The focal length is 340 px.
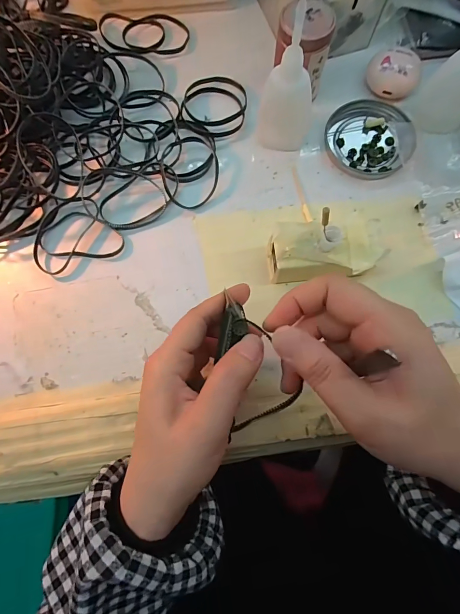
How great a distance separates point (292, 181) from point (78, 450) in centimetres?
28.3

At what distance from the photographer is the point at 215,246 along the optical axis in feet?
0.98

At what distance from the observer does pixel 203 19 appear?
0.37m

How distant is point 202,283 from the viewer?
0.945ft

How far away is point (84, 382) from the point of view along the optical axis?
265mm

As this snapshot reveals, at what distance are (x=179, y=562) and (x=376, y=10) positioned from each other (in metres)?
0.47

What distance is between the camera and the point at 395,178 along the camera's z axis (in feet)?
1.00

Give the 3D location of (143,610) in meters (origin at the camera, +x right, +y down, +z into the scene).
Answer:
(-0.054, 0.189, 0.204)

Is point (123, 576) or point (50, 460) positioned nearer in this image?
point (123, 576)

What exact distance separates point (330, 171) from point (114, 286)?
0.22 m

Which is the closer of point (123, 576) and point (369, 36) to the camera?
point (123, 576)

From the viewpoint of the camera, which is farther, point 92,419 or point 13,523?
point 13,523

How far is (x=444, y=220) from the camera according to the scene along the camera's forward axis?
0.971 ft

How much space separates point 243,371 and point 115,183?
0.767 feet

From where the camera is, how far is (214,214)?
1.007 feet

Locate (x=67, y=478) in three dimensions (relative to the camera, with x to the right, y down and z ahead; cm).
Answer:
(-12.0, 12.6, 24.5)

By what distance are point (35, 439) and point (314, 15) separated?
1.299 ft

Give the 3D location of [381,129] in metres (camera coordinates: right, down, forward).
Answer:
(0.141, -0.165, 0.327)

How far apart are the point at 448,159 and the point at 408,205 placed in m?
0.07

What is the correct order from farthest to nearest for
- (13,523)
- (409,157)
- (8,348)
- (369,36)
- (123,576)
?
(13,523), (369,36), (409,157), (8,348), (123,576)

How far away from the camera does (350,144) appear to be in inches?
12.69

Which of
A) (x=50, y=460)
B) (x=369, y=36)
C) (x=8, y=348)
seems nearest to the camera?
(x=50, y=460)

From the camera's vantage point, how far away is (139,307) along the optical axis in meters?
0.28
